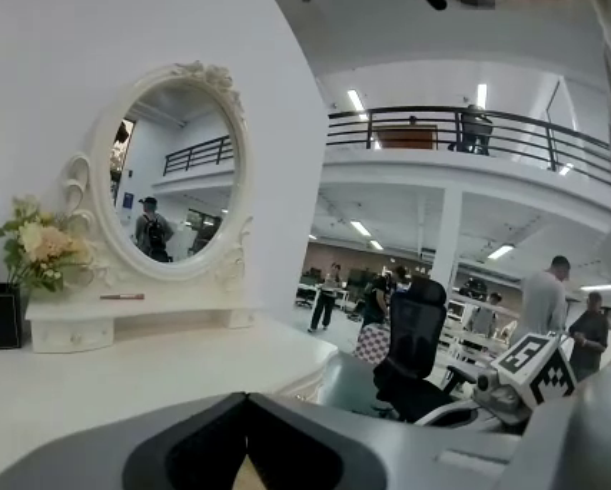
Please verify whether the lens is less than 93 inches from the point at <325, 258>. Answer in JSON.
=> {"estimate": false}
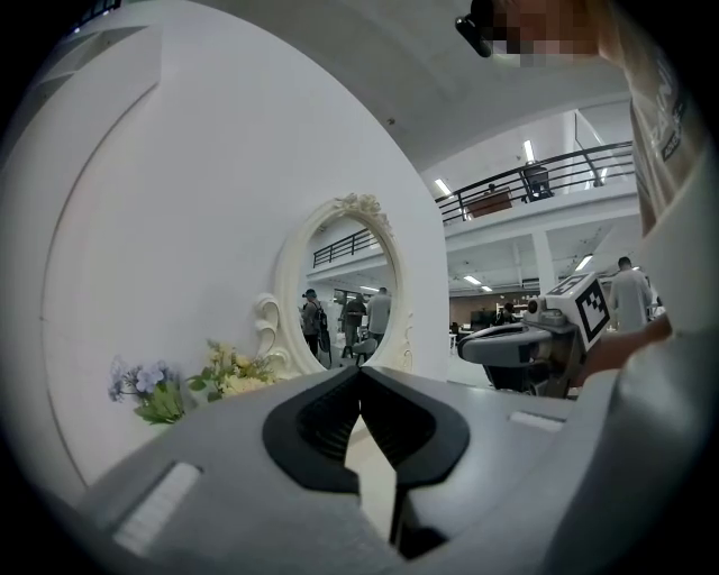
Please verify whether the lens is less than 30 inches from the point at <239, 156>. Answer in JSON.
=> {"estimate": true}
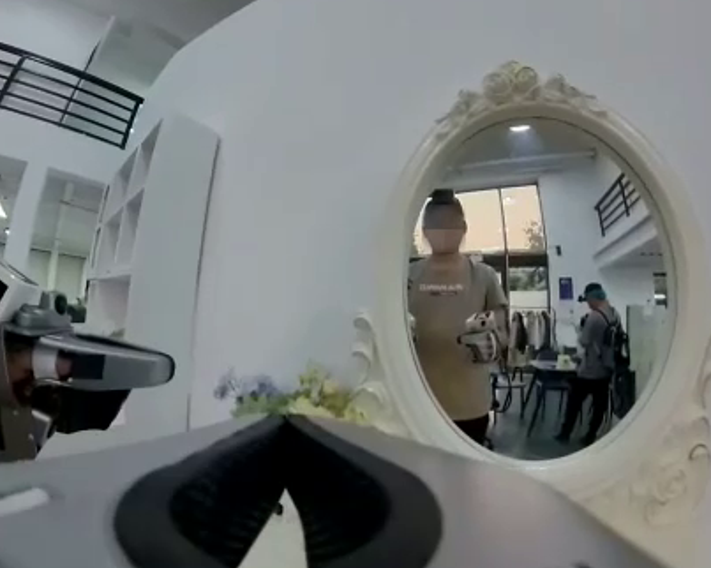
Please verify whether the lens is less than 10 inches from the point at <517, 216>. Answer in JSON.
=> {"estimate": false}
